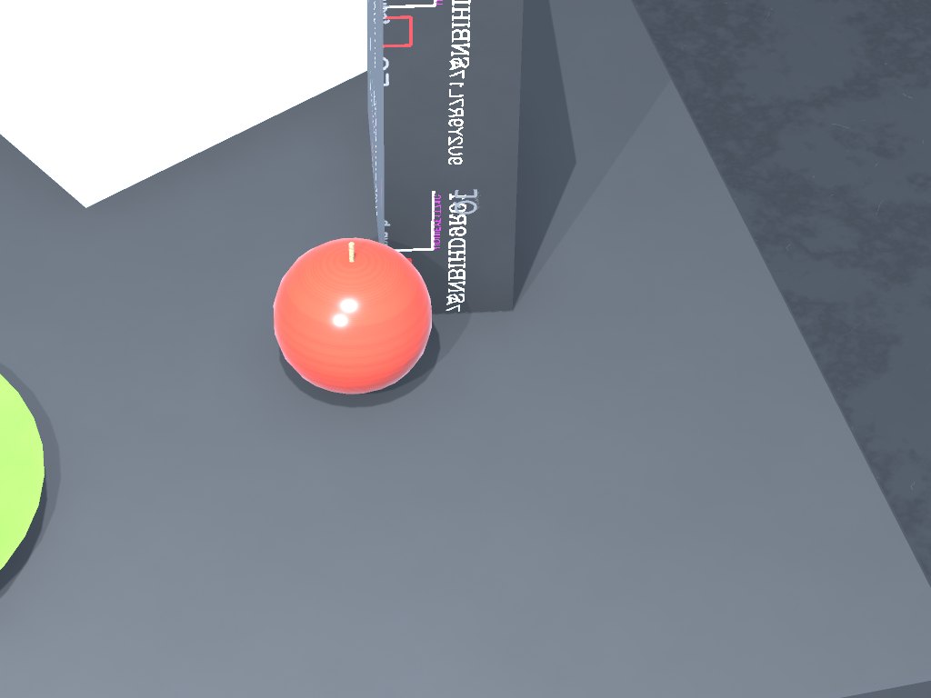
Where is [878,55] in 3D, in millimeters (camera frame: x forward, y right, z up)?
(2964, 436, 309)

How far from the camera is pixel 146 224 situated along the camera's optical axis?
142.8 centimetres

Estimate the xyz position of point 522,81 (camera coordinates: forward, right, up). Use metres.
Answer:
(1.521, 0.031, 0.145)

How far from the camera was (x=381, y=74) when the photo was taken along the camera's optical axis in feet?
4.270

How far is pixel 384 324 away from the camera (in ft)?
4.242

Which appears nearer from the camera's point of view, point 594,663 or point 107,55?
point 594,663

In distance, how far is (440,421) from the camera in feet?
4.344

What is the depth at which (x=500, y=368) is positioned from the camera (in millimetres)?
1352

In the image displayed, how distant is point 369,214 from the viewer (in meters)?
1.436

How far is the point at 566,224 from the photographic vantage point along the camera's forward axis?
1.433 metres

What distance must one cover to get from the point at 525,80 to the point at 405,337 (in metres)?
0.268

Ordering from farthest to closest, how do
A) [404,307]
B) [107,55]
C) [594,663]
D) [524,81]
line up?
[524,81]
[107,55]
[404,307]
[594,663]

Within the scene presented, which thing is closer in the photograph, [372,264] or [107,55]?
[372,264]

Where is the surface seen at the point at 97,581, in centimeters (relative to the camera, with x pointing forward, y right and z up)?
(124.5, -16.3, -10.3)

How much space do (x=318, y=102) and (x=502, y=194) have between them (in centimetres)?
20.7

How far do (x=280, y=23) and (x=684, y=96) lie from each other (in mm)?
1485

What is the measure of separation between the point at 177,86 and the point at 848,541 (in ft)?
1.384

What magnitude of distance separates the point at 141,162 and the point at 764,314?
33.0 centimetres

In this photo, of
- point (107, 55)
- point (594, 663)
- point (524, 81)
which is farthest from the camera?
point (524, 81)

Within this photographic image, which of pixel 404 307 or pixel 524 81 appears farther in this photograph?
pixel 524 81

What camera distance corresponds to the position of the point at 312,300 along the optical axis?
4.247ft

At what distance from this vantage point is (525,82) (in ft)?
4.988

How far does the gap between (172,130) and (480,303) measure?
196 mm
